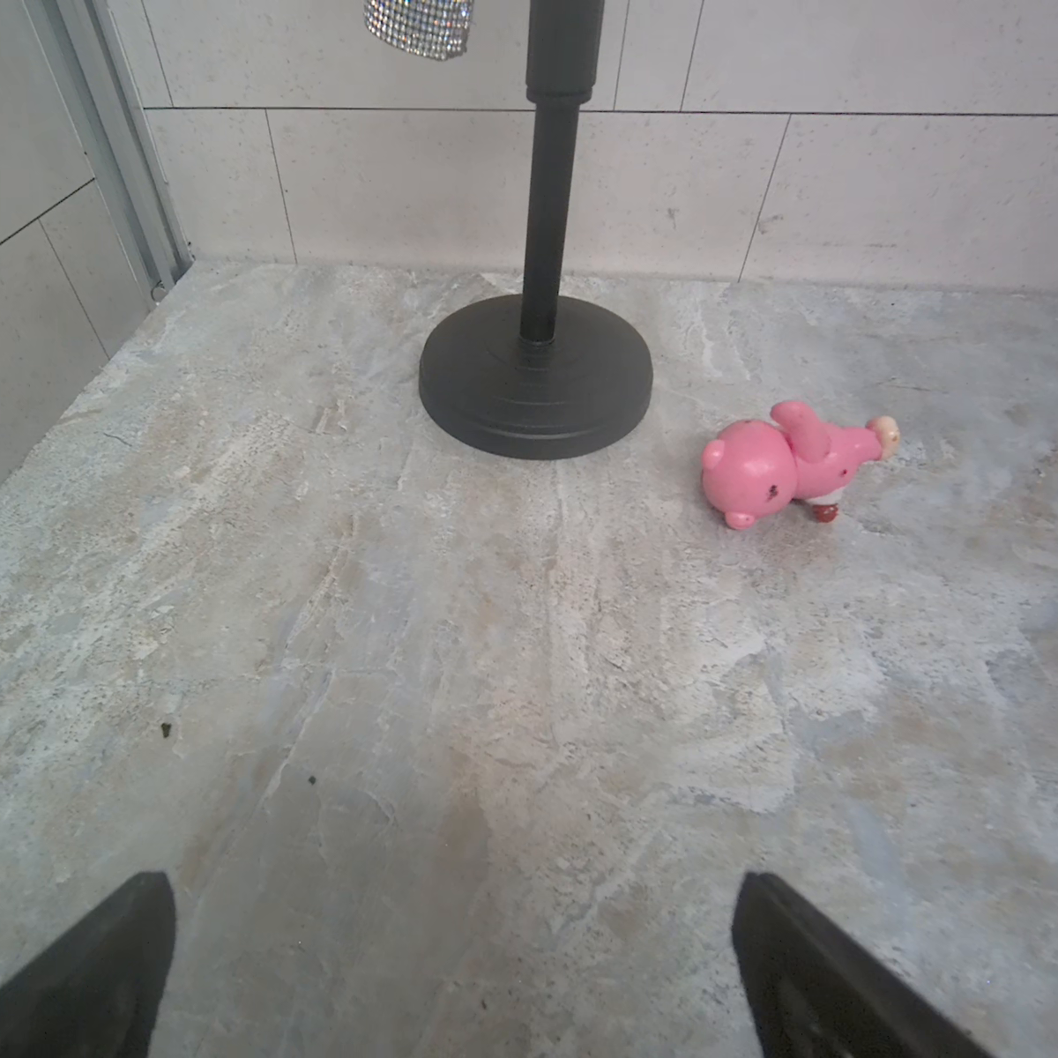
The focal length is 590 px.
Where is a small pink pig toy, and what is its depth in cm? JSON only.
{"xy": [771, 465], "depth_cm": 20.9}
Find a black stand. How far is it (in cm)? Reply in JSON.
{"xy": [536, 365], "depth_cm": 27.3}
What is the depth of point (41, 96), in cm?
31.6
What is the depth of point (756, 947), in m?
0.088
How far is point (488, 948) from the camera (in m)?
0.146
